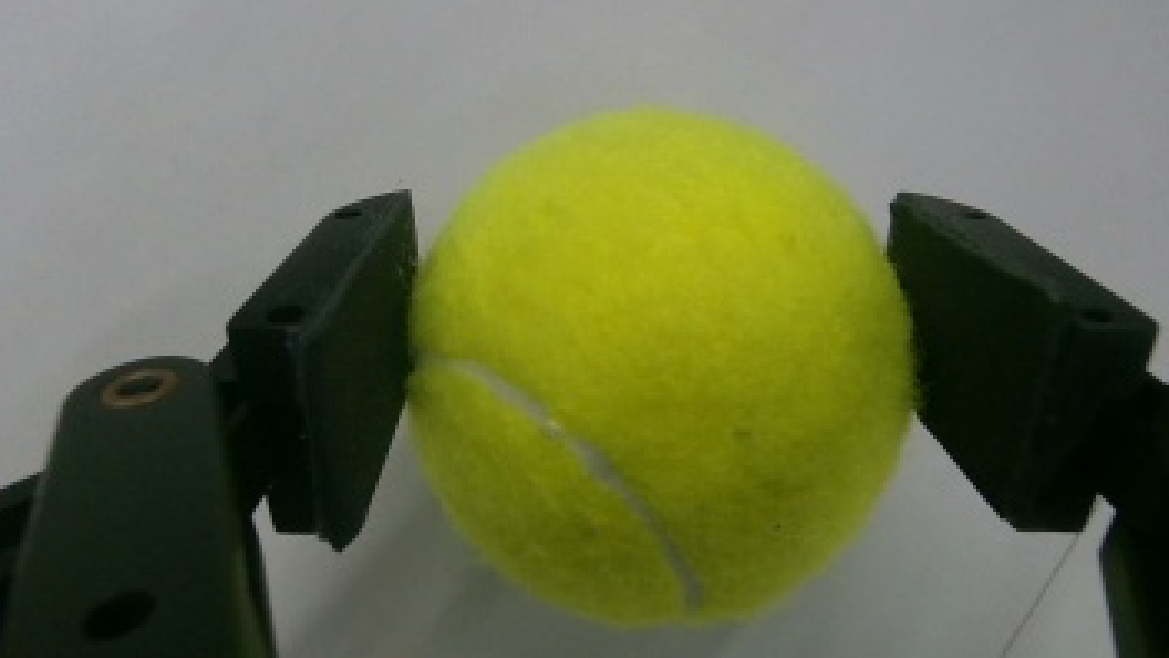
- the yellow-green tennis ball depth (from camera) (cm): 8.1
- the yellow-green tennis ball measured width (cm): 6.6
